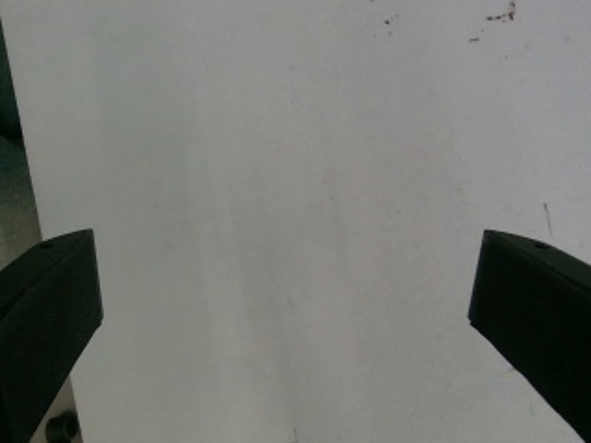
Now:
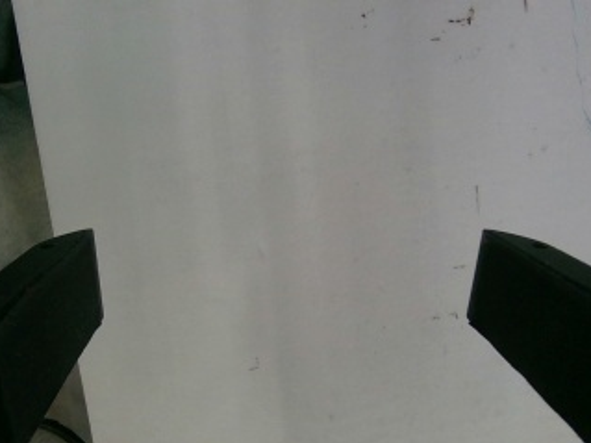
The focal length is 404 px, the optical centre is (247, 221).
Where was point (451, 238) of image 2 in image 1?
hidden
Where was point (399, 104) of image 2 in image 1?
[440, 116]
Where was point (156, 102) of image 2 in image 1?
[163, 136]
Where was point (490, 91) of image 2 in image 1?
[547, 92]
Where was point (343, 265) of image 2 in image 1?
[392, 309]
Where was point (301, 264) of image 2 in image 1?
[341, 309]
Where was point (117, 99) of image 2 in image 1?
[121, 135]
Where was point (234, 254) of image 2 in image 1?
[261, 302]
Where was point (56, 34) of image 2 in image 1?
[55, 73]
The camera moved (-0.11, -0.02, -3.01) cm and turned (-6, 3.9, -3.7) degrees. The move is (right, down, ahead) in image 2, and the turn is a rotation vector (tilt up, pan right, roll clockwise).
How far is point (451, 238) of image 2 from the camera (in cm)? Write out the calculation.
Same point in image 1: hidden, so can't triangulate
Depth ~ 22.3 cm
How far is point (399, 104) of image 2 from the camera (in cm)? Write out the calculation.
Same point in image 1: (440, 116)
Lens distortion: small
Without the rotation = (440, 116) rotated by (6, -3.9, 3.7) degrees = (420, 85)
Shift in x = 420 - 399 = 21 px
Pixels from centre = 420 - 247 = 173 px
Depth = (focal length * move right - pixels from centre * move ahead) / shift = (404 * (-0.11) - 173 * (-3.01)) / 21 = (-44.44 - (-520.73)) / 21 = 476.29 / 21 = 22.7 cm
